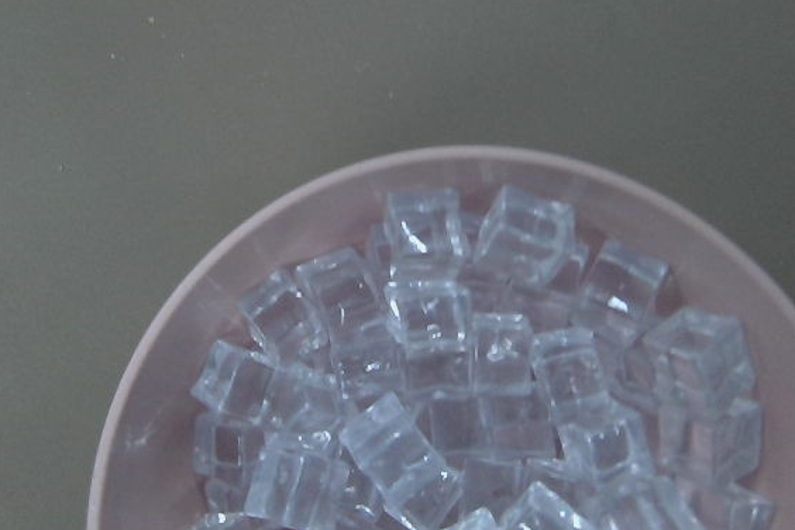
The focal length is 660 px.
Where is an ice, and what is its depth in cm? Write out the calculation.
Location: (526, 240)
Endpoints: (485, 219), (567, 254)
Span in the image = √((567 - 485)² + (254 - 219)²) = 89 px
True span ≈ 2.7 cm
Depth = focal length × true span / span in the image = 660 × 2.7 / 89 = 20.0 cm
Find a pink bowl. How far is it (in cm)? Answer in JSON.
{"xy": [144, 496], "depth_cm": 18.8}
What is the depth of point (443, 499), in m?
0.206
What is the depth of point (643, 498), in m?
0.193
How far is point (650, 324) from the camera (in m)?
0.201
